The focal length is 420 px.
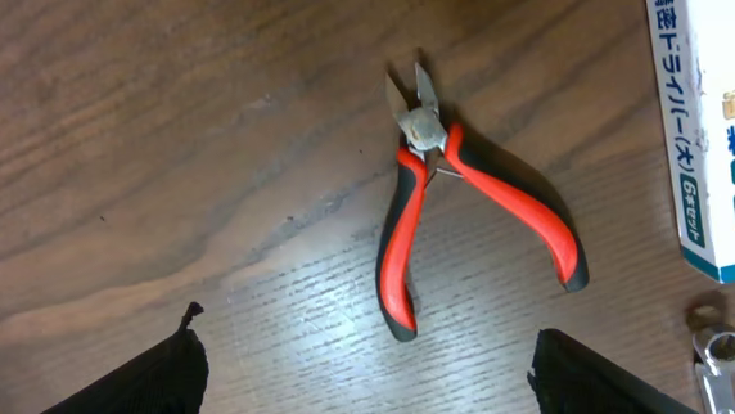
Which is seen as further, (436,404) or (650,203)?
(436,404)

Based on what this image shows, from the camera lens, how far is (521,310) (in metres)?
0.178

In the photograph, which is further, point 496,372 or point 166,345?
point 496,372

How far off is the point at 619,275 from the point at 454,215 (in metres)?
0.073

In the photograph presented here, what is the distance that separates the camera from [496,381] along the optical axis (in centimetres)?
19.2

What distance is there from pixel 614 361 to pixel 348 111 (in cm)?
15.9

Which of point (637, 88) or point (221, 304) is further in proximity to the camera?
point (221, 304)

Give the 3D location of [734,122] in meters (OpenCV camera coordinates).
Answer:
(0.112, -0.026, 0.127)

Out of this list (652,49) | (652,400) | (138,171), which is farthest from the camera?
(138,171)

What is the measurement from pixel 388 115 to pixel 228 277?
9.9 cm

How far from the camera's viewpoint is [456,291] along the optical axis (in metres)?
0.178

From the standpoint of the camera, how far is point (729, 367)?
6.48 inches

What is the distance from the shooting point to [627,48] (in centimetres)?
14.1

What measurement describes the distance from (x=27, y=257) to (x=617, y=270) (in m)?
0.258

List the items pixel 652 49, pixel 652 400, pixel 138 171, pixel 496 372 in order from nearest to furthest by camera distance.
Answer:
pixel 652 400
pixel 652 49
pixel 138 171
pixel 496 372

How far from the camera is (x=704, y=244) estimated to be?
14.6 centimetres

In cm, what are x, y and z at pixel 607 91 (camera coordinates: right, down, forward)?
(8.4, -4.0, 14.6)

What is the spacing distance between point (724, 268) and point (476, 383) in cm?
10.8

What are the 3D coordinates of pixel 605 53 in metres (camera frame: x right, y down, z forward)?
(0.082, -0.053, 0.142)

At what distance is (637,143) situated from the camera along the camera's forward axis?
0.152 meters

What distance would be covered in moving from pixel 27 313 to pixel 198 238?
0.332ft

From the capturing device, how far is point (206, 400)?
0.209 meters

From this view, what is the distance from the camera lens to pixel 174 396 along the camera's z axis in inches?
3.26
